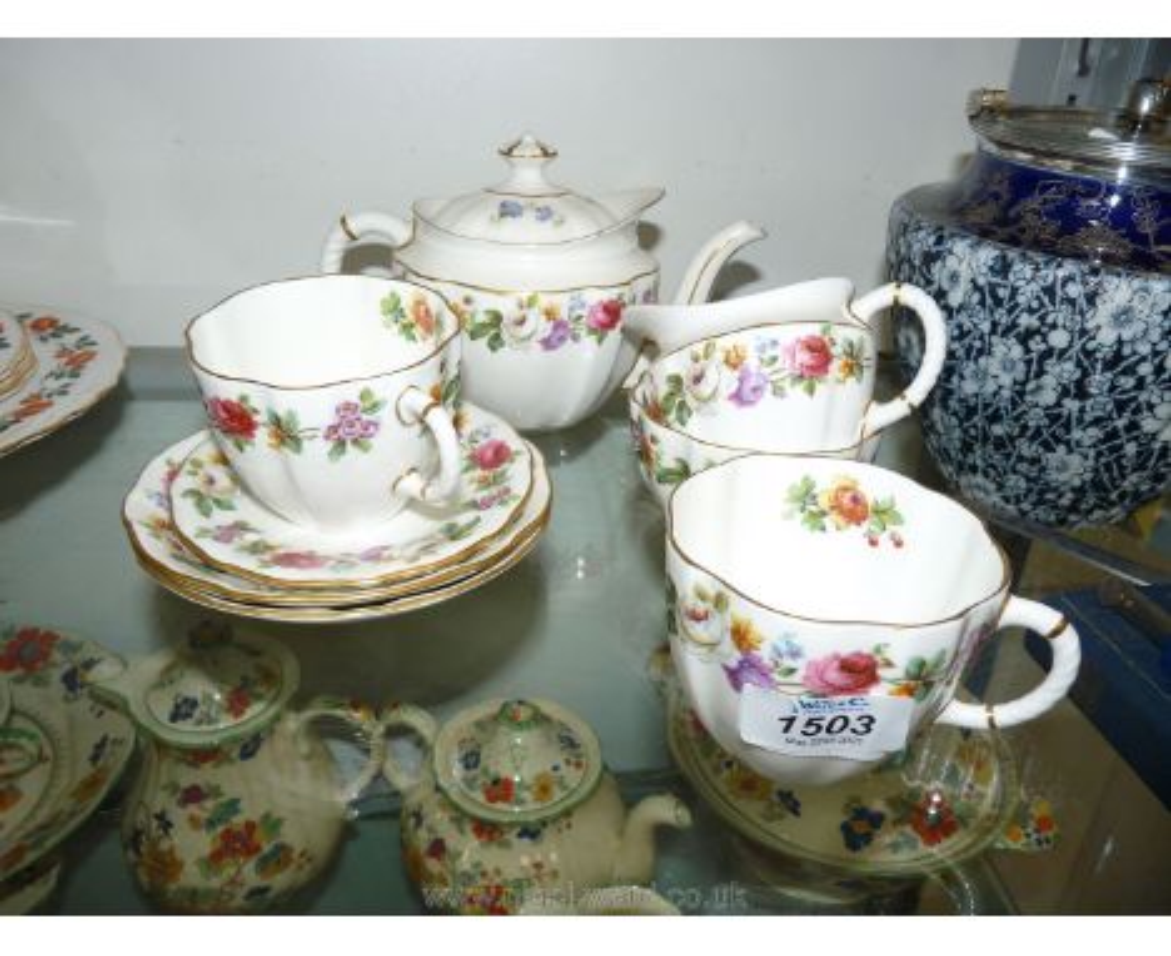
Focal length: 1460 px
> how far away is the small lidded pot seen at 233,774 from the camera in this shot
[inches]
22.7 in
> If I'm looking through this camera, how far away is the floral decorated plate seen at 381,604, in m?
0.543 m
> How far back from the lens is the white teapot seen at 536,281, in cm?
65.6 cm
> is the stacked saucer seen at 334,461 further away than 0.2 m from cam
Yes
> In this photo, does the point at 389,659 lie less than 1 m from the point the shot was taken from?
Yes
